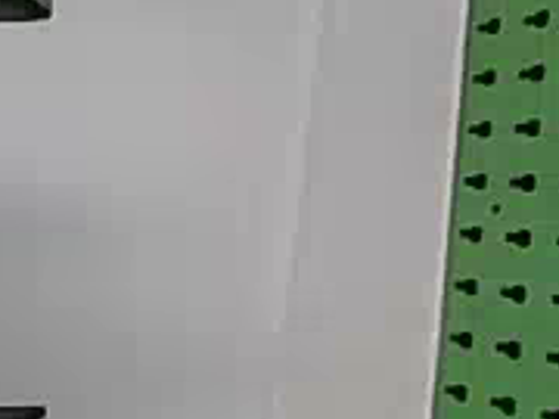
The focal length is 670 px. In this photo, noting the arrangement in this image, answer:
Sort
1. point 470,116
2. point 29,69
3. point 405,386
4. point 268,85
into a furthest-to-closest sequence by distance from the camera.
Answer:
point 470,116
point 405,386
point 268,85
point 29,69

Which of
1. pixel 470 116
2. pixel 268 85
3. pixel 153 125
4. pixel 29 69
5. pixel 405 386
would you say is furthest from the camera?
pixel 470 116

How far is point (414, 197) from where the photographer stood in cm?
64.4

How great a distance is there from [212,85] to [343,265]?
19.4cm

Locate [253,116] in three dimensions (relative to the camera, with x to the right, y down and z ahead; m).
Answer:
(-0.018, -0.068, 0.494)

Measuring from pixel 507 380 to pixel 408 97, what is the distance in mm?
283

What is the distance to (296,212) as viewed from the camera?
1.738 ft

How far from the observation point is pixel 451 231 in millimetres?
683

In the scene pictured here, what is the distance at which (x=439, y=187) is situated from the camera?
67.3 centimetres

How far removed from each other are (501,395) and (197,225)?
335mm

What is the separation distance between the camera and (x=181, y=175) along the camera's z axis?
453mm

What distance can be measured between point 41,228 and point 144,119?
0.306 ft

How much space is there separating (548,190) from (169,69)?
0.38 metres

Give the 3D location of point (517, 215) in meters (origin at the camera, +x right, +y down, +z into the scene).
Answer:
(0.233, 0.006, 0.637)

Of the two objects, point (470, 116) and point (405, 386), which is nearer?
point (405, 386)

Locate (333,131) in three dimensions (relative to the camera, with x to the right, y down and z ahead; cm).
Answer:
(4.6, -6.5, 55.7)

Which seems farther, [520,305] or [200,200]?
[520,305]

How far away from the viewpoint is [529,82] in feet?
2.15

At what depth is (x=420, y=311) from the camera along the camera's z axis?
25.71 inches

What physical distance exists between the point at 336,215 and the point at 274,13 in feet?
0.56

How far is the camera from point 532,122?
25.85 inches

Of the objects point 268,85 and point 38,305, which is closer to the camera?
point 38,305

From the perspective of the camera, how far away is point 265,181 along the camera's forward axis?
0.51 meters
